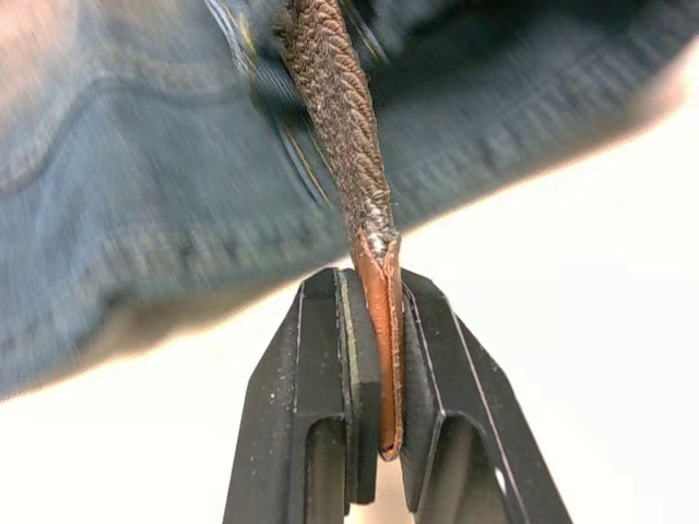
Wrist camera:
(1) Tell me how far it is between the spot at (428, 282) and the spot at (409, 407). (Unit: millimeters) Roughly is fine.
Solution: about 25mm
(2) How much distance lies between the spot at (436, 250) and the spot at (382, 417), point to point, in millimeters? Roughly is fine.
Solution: about 94mm
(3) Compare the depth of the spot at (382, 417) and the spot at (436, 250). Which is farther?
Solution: the spot at (436, 250)
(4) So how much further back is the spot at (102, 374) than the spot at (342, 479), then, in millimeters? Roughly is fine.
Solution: about 96mm
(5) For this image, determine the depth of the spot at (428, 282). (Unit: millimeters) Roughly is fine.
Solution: about 84mm
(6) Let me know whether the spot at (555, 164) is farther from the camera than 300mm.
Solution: no
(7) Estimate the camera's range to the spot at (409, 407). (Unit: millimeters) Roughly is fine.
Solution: about 70mm
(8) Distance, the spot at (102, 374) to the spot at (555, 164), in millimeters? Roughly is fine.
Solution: about 185mm
